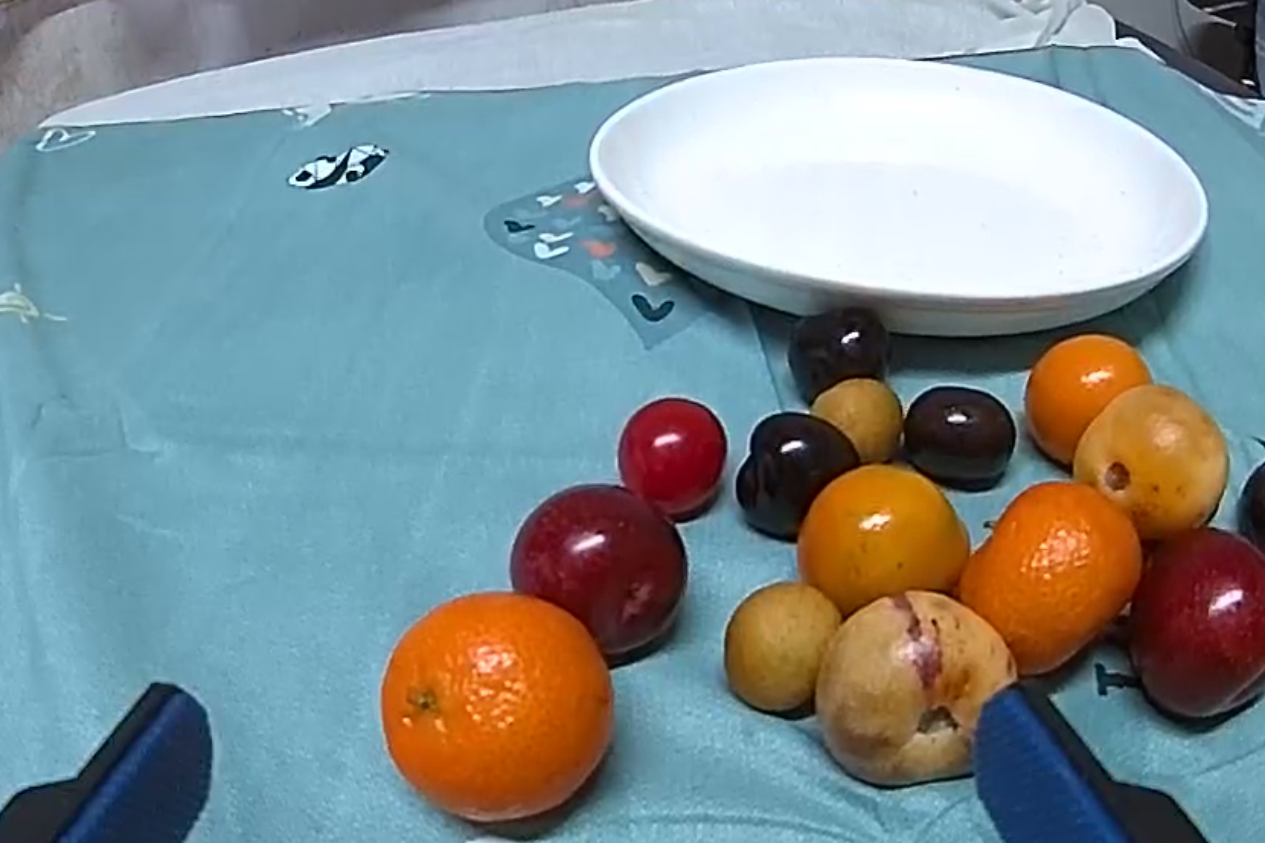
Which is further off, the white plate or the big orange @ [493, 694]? The white plate is more distant.
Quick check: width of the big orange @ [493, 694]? I'd estimate 4.4 cm.
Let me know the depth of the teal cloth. Roughly 30.3 cm from the viewpoint.
